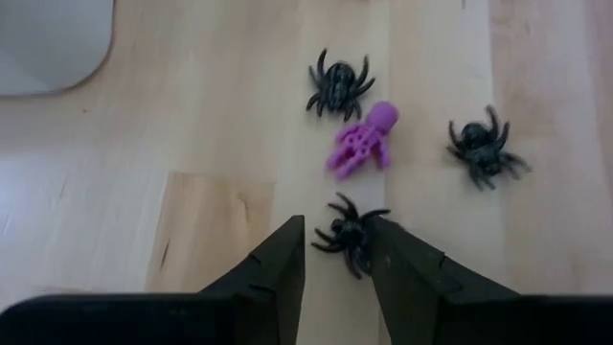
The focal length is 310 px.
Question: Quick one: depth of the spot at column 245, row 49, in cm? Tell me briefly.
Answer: Somewhere near 13.8 cm.

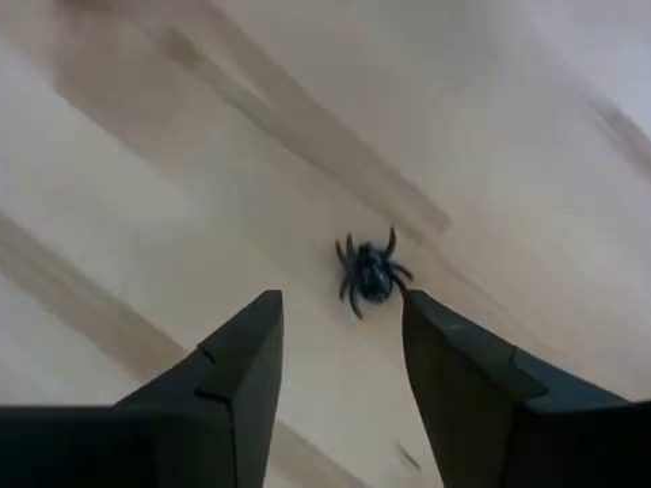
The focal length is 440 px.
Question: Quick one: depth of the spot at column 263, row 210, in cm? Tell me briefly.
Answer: Somewhere near 15.9 cm.

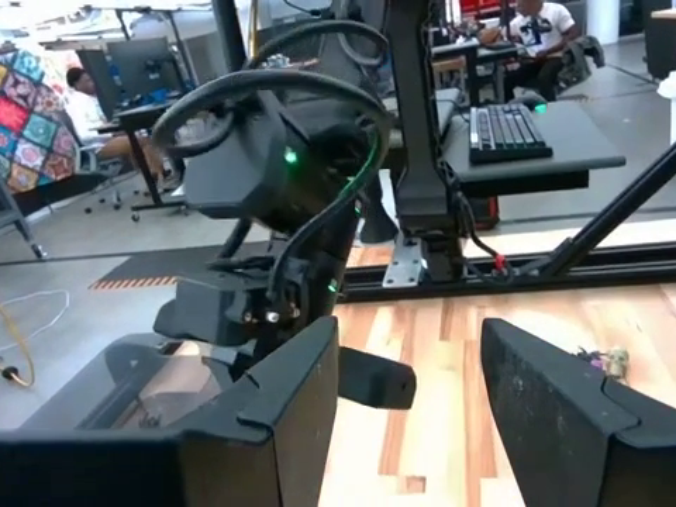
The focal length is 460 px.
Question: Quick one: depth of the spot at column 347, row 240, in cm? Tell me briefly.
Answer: Somewhere near 31.3 cm.

